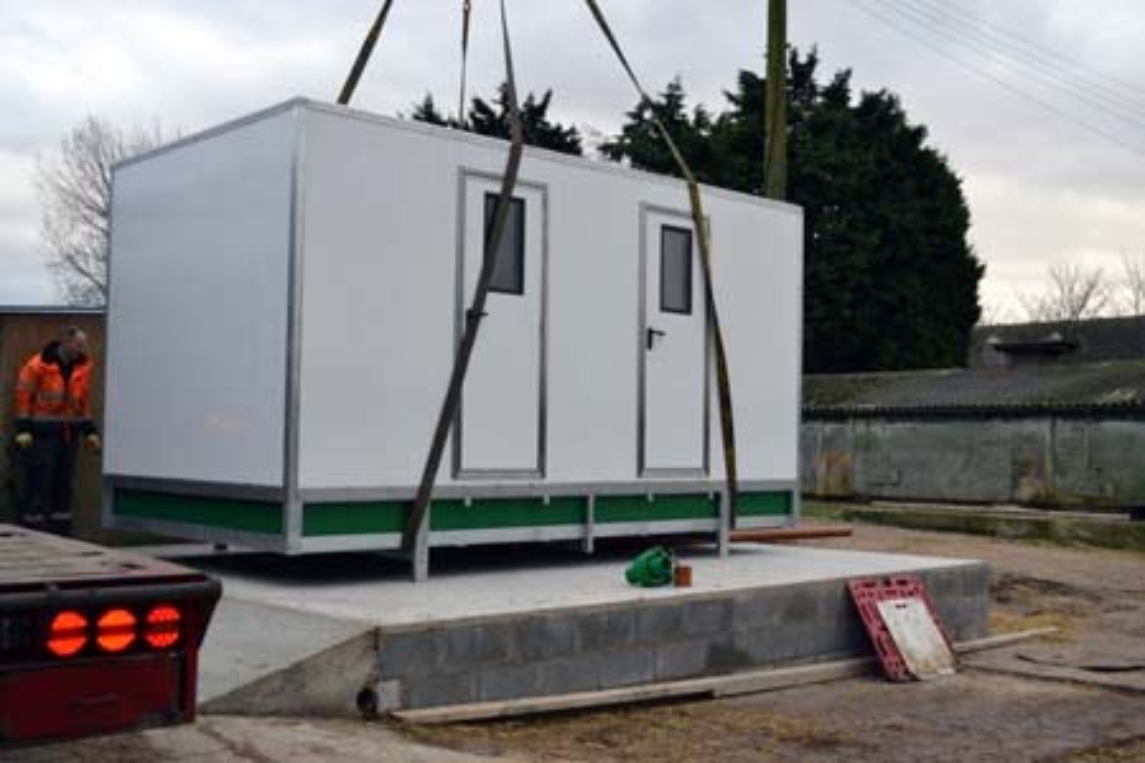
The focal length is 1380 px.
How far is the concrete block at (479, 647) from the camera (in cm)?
726.6
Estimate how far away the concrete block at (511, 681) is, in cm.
743.8
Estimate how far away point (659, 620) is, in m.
8.215
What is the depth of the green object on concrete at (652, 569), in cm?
864.8
